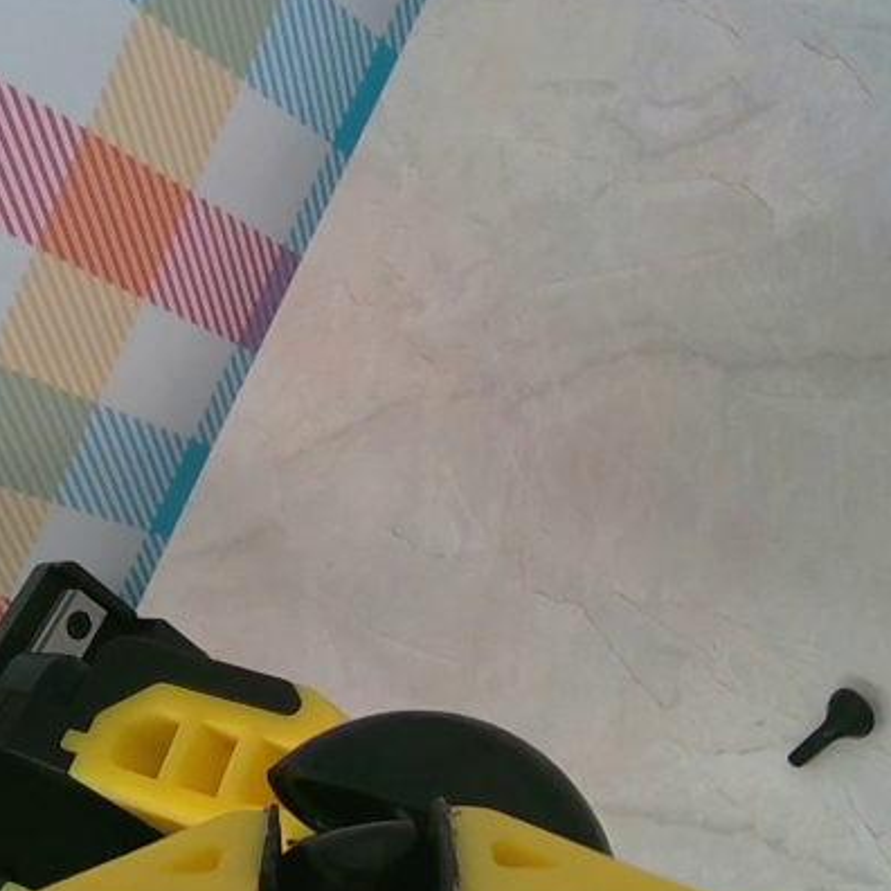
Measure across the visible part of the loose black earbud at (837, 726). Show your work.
Physical size ≈ 3.1 cm
Endpoints: (799, 765), (865, 698)
Size in pixels = √((865 − 799)² + (765 − 698)²) = 94 px
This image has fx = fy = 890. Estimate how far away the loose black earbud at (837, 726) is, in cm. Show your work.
Distance = focal length × physical size ÷ size in pixels = 890 × 3.1 ÷ 94 = 29.4 cm
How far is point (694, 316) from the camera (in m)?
0.384
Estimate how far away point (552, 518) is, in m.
0.413
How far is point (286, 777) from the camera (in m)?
0.113
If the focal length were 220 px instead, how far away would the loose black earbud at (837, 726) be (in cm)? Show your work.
Distance = focal length × physical size ÷ size in pixels = 220 × 3.1 ÷ 94 = 7.3 cm
